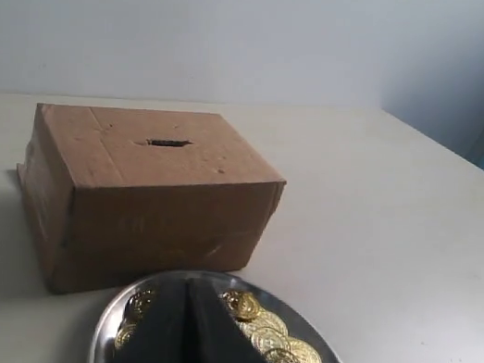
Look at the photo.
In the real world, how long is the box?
23.1 centimetres.

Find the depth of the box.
33.3 centimetres.

